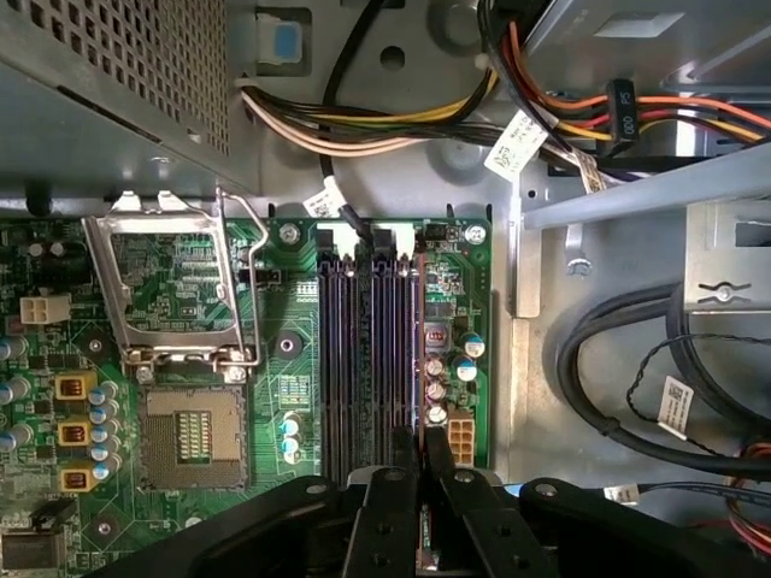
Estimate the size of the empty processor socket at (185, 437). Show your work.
Actual span: about 4.1 cm
Endpoints: (144, 439), (245, 436)
Apparent span = sqrt((245 - 144)^2 + (439 - 436)^2) = 101 px
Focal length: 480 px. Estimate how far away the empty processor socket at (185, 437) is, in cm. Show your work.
Depth = focal length * actual span / apparent span = 480 * 4.1 / 101 = 19.5 cm
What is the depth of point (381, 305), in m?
0.182
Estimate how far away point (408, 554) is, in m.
0.079
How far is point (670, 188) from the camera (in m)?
0.096
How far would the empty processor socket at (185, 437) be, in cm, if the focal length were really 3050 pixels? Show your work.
Depth = focal length * actual span / apparent span = 3050 * 4.1 / 101 = 123.8 cm
